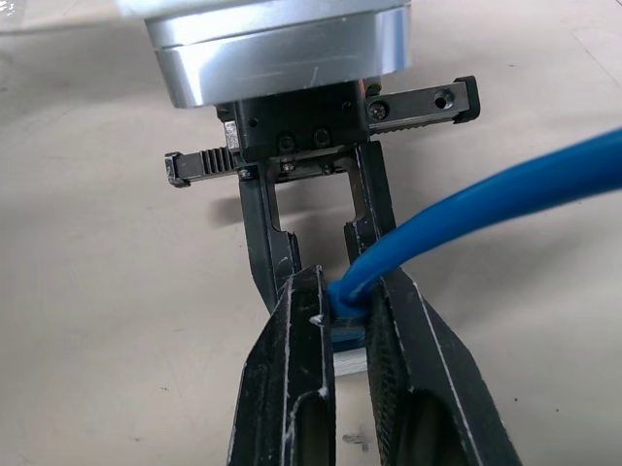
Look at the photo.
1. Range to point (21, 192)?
6.7 in
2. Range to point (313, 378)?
2.4 in
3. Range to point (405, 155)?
6.0 in
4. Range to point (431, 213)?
2.4 in
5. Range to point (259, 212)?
4.7 in
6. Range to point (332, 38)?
2.9 in
